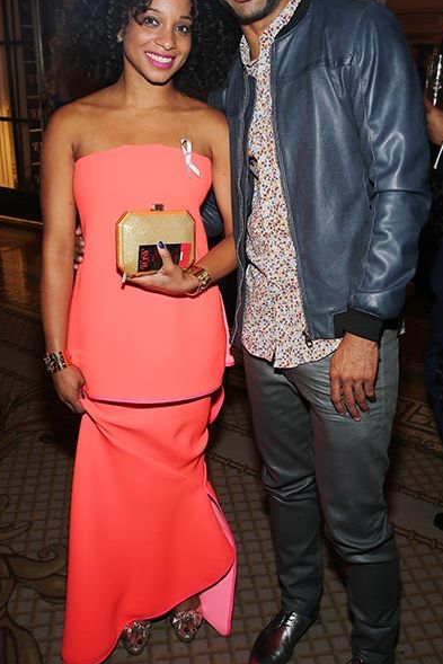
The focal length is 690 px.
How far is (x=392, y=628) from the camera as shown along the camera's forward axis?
1673mm

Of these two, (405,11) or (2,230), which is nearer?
(2,230)

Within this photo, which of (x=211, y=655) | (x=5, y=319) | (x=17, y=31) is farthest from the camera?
(x=17, y=31)

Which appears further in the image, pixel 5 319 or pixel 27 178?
pixel 27 178

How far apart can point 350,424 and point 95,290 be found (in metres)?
0.65

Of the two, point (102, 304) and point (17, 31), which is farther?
point (17, 31)

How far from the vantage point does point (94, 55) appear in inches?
66.0

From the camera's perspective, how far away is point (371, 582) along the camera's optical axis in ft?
5.26

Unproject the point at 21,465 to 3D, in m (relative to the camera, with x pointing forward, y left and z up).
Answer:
(2.80, 0.81, -0.53)

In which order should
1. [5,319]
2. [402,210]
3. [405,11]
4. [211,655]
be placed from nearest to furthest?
[402,210] → [211,655] → [5,319] → [405,11]

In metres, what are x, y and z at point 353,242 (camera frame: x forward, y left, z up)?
(1.42, -0.27, 0.19)

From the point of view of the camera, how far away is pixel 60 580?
2172 millimetres

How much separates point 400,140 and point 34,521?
184 centimetres

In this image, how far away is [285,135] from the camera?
1.42m

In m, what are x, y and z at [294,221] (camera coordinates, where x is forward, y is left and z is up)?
(1.45, -0.16, 0.24)

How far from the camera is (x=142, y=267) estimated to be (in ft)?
4.71

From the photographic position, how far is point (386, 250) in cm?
132

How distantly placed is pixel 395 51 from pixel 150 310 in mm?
764

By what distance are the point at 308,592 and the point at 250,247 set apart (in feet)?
3.16

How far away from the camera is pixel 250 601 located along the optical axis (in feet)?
6.90

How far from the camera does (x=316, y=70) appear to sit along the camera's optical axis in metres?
1.36

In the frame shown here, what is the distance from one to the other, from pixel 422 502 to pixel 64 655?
1343 millimetres

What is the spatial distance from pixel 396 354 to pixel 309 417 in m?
0.31
